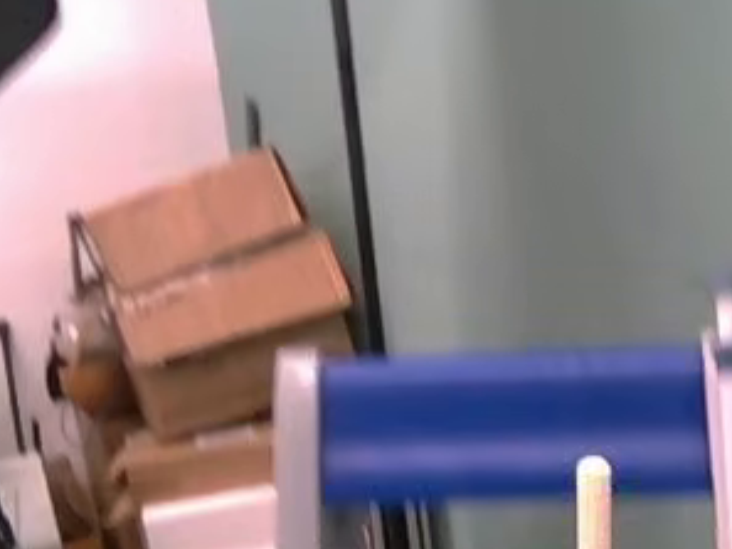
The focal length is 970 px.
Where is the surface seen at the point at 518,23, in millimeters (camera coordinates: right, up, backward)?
(198, 324, -1260)

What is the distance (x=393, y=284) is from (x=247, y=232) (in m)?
0.28

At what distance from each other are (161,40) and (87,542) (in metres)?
1.25

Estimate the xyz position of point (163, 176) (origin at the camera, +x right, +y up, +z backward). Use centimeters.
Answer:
(-50.5, 24.8, -263.1)

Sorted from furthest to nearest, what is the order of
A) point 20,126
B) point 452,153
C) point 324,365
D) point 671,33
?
1. point 20,126
2. point 452,153
3. point 671,33
4. point 324,365

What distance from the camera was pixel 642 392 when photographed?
43.0 centimetres

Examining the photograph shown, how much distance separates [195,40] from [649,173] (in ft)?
5.94

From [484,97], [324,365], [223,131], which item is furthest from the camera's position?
[223,131]

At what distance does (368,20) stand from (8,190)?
3.918 ft

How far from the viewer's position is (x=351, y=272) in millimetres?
1939

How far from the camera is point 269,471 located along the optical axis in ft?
5.70

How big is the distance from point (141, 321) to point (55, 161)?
95.7 centimetres

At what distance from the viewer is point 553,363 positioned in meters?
0.45

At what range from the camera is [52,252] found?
2548mm

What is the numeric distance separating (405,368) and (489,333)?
1007 millimetres

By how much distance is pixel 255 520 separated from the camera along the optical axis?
5.597ft

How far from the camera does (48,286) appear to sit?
8.357 feet

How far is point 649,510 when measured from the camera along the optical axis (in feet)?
3.79

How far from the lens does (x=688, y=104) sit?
3.216 ft

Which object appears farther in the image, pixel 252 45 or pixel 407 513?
pixel 252 45

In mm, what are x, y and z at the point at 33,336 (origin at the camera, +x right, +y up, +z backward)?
(-803, -157, -2540)

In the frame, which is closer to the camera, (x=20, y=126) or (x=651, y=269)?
(x=651, y=269)

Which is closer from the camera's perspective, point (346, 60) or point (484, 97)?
point (346, 60)
